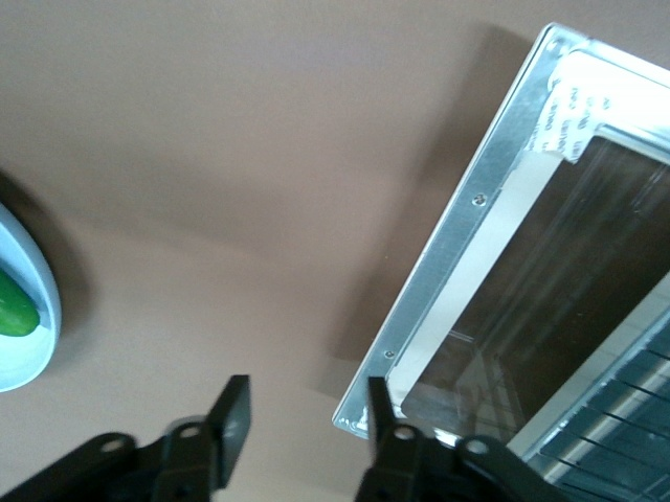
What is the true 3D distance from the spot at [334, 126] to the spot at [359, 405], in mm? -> About 199 mm
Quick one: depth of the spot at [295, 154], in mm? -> About 252 mm
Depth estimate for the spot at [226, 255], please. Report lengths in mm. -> About 291 mm
